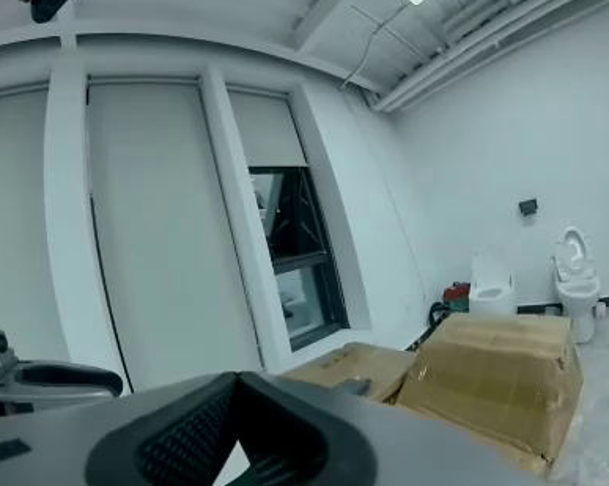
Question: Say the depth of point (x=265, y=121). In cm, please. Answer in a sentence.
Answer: It's roughly 177 cm from the lens.

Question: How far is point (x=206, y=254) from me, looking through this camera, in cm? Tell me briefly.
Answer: Around 127 cm.

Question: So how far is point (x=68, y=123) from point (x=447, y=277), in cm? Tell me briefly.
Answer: 348 cm

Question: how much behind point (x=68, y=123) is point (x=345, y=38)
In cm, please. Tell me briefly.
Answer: Something like 106 cm.

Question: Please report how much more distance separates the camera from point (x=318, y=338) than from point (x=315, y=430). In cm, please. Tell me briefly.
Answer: 173 cm.

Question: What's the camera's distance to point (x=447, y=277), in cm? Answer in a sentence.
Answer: It's roughly 261 cm from the lens.

